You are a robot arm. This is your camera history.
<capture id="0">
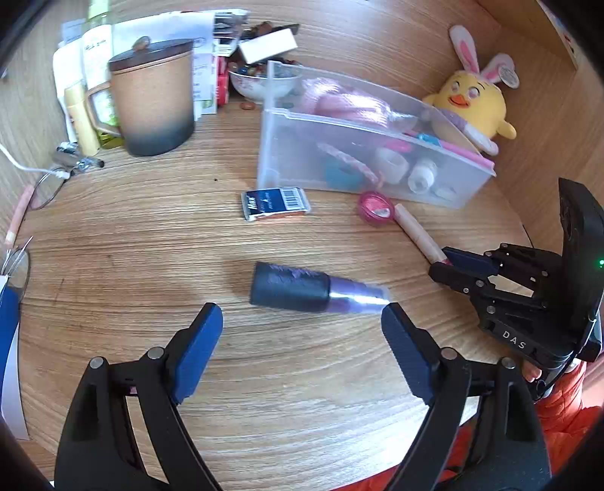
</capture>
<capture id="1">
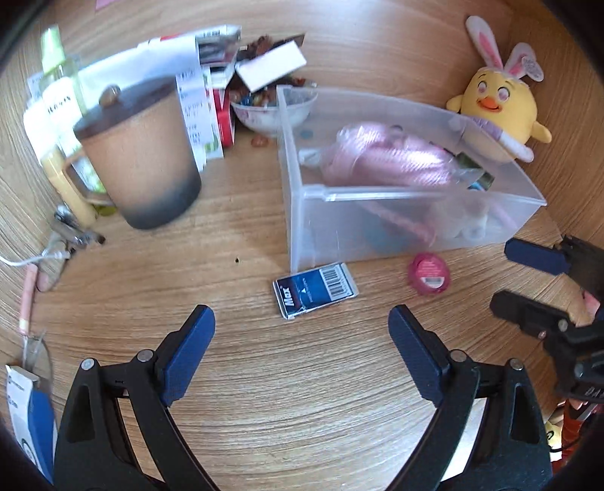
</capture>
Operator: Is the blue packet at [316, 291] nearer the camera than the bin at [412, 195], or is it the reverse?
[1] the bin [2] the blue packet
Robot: 1
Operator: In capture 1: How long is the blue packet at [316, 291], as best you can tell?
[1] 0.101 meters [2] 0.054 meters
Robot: 2
